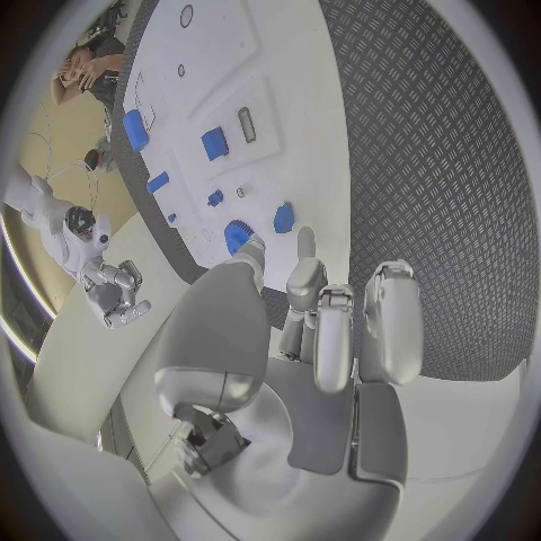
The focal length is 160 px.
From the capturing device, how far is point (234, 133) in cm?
11.5

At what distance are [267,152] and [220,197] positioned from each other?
0.304 feet

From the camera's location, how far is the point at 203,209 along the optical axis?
0.23 metres

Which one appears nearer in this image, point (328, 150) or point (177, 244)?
point (328, 150)

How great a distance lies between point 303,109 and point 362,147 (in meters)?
0.05

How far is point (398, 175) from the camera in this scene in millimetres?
82

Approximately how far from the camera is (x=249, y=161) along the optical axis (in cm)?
13.0

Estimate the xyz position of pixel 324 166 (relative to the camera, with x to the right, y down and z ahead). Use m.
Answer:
(0.040, -0.067, 0.105)

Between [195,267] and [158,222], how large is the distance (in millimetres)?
186

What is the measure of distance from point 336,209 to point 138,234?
1.59 metres

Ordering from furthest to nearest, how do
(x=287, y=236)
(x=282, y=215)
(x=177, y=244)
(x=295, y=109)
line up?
(x=177, y=244) > (x=287, y=236) > (x=282, y=215) > (x=295, y=109)

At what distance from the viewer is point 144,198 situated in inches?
14.21

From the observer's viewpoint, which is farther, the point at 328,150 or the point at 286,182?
the point at 286,182

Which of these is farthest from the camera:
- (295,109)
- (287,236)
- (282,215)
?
(287,236)

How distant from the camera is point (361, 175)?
0.325 ft

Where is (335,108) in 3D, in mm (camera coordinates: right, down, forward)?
(42, -89, 75)

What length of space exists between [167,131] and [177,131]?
0.03 m

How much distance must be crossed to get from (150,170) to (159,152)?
3.40 inches

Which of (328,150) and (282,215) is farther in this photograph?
(282,215)

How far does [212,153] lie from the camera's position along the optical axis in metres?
0.12

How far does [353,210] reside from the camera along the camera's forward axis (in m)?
0.12

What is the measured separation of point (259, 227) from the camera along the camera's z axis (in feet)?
0.61

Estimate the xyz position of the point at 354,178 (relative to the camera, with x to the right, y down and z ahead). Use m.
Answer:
(0.065, -0.061, 0.104)
